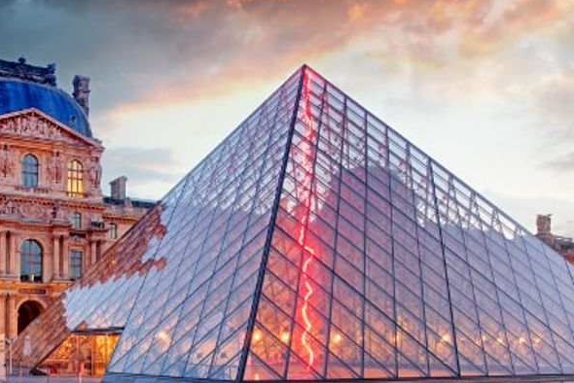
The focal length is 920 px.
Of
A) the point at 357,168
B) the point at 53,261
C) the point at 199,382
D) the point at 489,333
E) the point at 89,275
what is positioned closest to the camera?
the point at 199,382

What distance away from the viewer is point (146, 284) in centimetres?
2974

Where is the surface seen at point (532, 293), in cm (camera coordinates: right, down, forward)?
(753, 312, 2956)

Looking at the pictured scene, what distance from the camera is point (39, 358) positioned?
107 ft

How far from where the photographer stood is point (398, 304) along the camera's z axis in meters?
25.8

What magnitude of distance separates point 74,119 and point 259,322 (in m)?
46.9

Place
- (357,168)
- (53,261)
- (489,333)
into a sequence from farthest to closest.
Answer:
(53,261), (357,168), (489,333)

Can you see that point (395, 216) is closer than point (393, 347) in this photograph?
No

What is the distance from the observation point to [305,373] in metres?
22.7

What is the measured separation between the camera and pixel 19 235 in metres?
61.3

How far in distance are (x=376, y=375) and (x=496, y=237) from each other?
32.1ft

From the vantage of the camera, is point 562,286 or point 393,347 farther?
point 562,286

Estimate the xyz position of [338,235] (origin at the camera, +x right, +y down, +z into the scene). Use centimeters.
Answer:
(146, 129, 2725)

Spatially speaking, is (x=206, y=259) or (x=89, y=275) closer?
(x=206, y=259)

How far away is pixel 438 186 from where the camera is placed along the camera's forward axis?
32529 mm

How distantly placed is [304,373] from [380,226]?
7346 millimetres

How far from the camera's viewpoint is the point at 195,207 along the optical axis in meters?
32.4

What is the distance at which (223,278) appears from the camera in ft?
85.3

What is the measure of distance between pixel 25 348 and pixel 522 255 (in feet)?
62.5

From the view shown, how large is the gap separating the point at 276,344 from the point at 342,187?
8093 millimetres

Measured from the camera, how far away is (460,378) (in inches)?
965

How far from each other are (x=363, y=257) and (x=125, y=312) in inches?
316

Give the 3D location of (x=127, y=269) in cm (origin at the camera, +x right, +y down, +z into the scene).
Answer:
(-567, 280, 3254)
